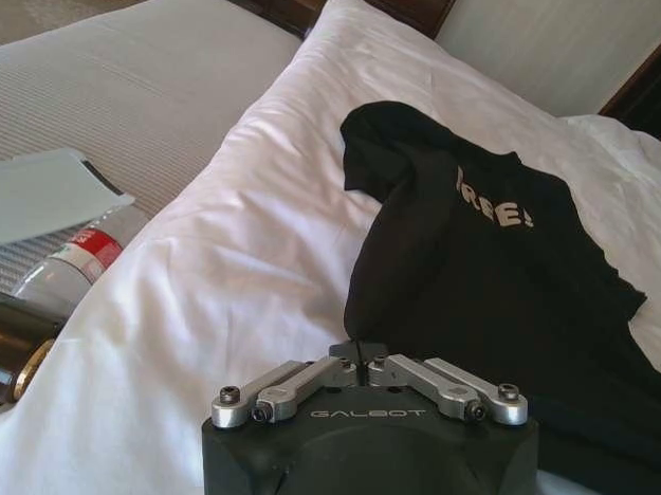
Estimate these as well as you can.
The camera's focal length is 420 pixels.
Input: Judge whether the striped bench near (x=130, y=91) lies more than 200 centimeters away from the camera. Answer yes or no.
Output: no
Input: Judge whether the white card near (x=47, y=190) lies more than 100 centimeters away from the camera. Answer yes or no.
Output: no
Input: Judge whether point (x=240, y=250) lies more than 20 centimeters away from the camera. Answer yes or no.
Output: yes
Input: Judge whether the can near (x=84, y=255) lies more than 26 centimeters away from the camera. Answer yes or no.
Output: yes
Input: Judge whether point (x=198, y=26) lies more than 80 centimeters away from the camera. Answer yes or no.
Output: yes
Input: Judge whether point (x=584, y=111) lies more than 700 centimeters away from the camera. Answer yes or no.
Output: no
